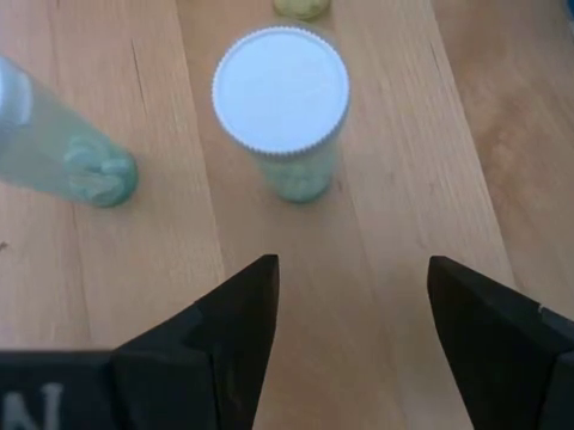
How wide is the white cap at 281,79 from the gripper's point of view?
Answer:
1.0 in
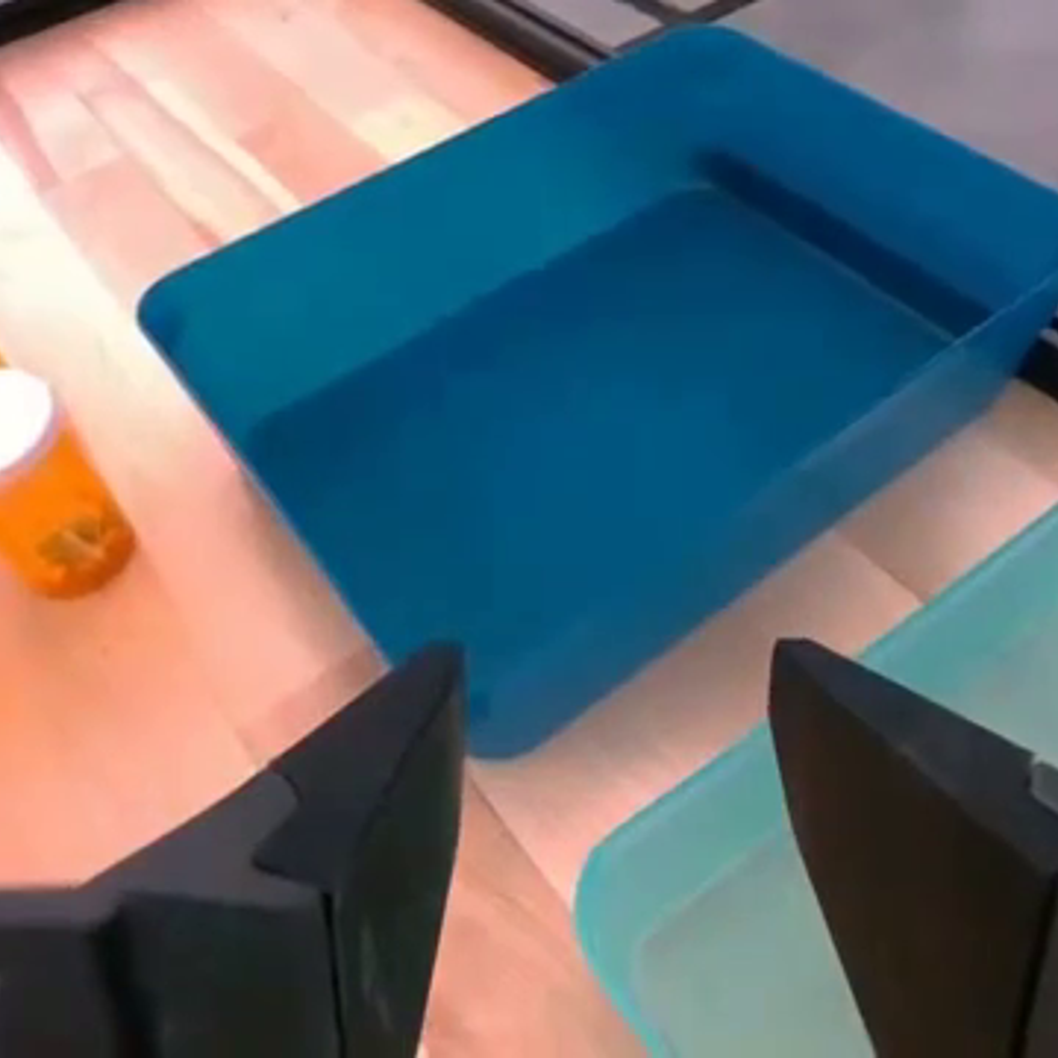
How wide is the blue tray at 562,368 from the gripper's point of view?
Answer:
9.9 in
